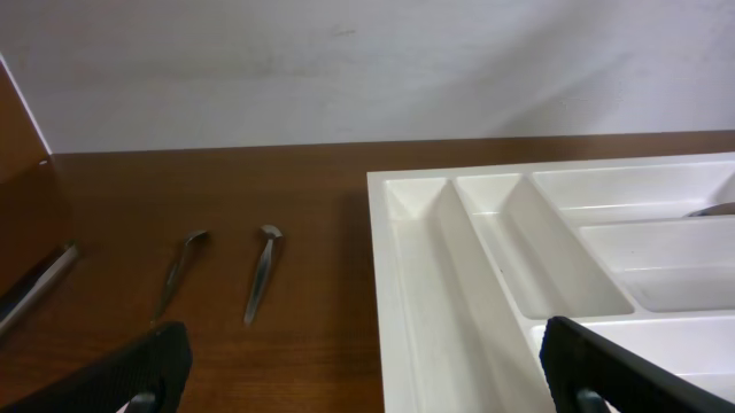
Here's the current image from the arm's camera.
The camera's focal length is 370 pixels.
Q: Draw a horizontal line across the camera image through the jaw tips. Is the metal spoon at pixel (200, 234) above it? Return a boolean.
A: True
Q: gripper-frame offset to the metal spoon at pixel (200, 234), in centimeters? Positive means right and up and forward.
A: -19.0, -13.9, 29.0
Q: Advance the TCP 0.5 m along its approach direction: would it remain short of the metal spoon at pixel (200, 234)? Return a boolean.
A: False
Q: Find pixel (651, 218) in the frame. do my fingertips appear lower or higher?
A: Lower
